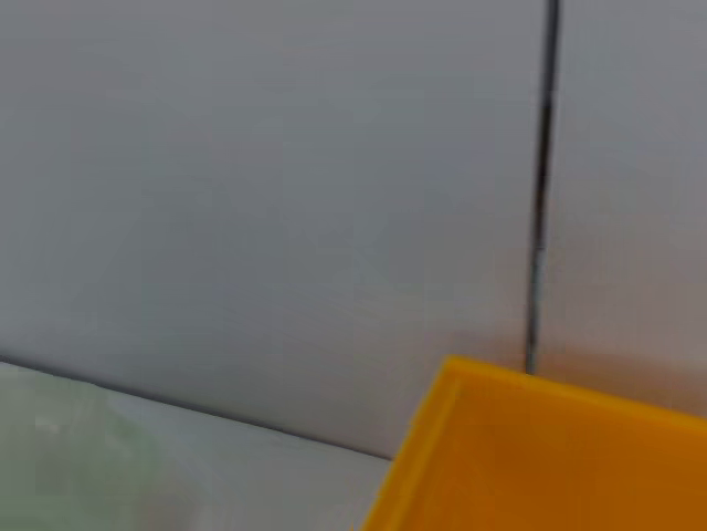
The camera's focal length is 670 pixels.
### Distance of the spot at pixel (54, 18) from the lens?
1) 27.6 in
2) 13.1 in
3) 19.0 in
2)

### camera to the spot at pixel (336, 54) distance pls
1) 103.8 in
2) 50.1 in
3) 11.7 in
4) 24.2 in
3)

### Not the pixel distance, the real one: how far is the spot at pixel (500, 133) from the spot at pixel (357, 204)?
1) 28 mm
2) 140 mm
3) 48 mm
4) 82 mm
4)

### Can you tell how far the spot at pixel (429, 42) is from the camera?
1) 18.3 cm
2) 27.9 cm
2)

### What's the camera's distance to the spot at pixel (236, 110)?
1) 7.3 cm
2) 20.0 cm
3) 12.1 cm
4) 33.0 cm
4)

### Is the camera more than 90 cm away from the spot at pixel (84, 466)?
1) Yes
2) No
2)

